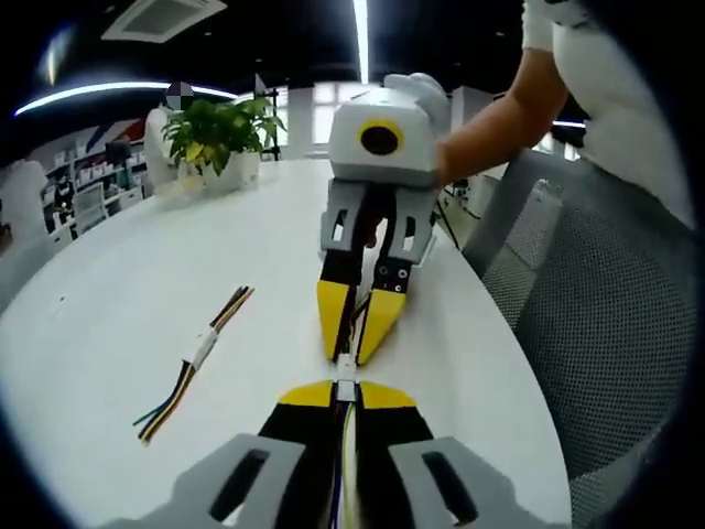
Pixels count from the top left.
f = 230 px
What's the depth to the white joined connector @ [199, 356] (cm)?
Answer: 12.6
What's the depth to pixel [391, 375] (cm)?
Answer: 13.3
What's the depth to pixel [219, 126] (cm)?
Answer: 47.4
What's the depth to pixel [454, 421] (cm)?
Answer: 10.3
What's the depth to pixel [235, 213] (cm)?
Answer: 41.0
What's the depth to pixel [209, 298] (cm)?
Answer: 18.8
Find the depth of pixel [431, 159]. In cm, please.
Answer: 12.8
